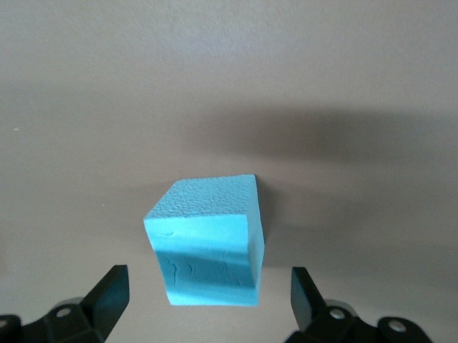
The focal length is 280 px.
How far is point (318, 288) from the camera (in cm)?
23.7
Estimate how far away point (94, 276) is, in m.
0.27
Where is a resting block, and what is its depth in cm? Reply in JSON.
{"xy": [204, 229], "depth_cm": 16.0}
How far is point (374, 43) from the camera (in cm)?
16.8
